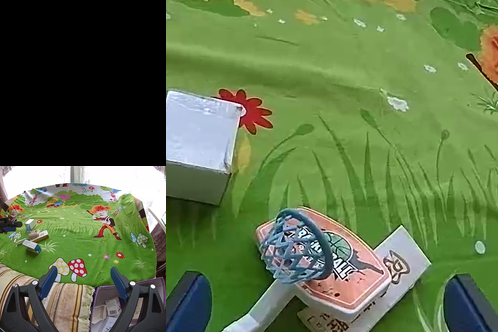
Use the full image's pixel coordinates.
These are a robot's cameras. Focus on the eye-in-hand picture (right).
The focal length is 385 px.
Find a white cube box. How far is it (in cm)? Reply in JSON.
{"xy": [193, 149], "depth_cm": 16.9}
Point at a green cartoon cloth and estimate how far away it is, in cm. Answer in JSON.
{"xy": [333, 56], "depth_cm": 29.2}
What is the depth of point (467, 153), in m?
0.30
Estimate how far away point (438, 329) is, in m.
0.21
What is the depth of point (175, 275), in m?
0.17
